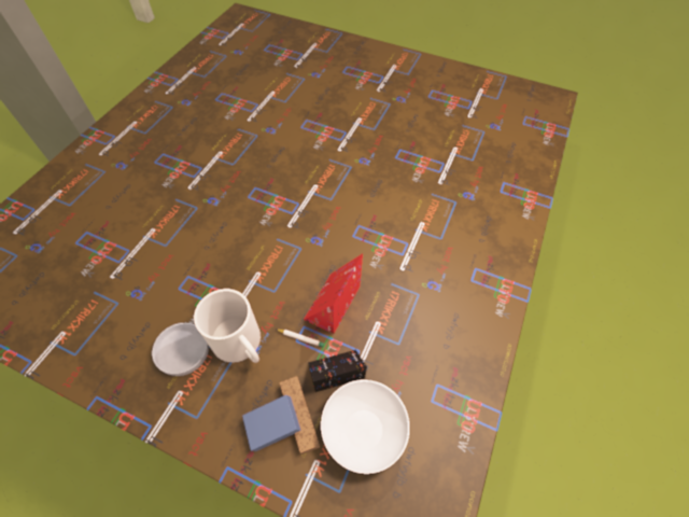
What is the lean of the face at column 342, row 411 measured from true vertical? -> 51°.
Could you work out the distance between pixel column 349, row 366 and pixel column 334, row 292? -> 12.7 centimetres.
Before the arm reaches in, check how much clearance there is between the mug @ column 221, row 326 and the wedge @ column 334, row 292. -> 8.4 centimetres.
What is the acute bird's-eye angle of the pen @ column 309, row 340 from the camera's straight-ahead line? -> 72°.
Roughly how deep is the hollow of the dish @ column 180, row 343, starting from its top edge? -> 1.5 centimetres.
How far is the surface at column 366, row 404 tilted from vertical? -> 53°.
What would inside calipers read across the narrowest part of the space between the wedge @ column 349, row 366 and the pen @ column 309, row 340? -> 1.9 centimetres.
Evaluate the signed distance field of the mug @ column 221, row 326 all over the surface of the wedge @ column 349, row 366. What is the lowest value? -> 8.7 centimetres.
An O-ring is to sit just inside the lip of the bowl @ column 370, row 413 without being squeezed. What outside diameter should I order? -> 13.2 centimetres.
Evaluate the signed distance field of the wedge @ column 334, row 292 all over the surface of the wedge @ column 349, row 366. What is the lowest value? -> 3.9 centimetres.
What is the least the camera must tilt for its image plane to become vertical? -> 57°.
